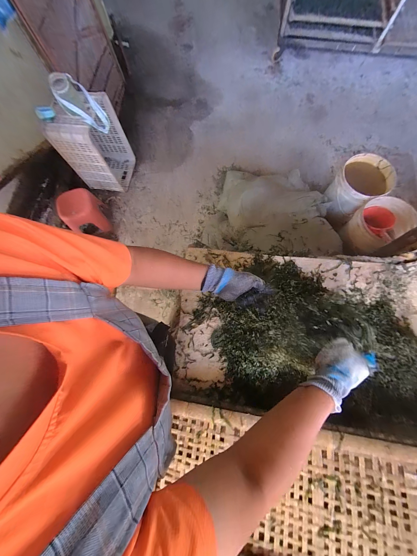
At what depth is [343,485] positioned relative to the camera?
43.6 cm

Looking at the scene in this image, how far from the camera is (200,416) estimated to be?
520 millimetres

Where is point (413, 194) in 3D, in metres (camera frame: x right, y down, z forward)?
(1.777, -0.728, 1.713)

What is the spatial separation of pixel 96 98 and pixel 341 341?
1.546m

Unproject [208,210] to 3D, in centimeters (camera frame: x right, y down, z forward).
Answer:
(0.3, -52.3, 153.8)

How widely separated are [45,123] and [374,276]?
164.3 cm

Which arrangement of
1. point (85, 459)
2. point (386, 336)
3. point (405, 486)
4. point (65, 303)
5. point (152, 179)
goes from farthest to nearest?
point (152, 179) > point (386, 336) > point (405, 486) > point (65, 303) > point (85, 459)

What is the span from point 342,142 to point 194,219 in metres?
1.498

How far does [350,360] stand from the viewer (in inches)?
13.34

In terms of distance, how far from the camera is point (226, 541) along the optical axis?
0.639 feet

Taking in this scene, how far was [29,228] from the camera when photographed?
20.8 centimetres

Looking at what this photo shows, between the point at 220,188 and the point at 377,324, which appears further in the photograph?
the point at 220,188

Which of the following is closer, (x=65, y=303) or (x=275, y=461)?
(x=65, y=303)

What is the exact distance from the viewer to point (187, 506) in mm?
186

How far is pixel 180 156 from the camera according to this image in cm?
176.8

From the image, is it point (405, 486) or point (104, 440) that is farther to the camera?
point (405, 486)

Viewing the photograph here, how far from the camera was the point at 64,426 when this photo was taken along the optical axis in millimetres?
156

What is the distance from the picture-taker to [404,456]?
0.429 metres

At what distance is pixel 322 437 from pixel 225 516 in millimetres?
366

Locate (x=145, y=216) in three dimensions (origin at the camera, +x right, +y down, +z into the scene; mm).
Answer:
(-473, -462, 1491)

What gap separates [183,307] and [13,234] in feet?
1.641

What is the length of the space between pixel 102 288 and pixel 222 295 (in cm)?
24.4

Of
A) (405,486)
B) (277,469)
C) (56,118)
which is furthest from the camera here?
(56,118)
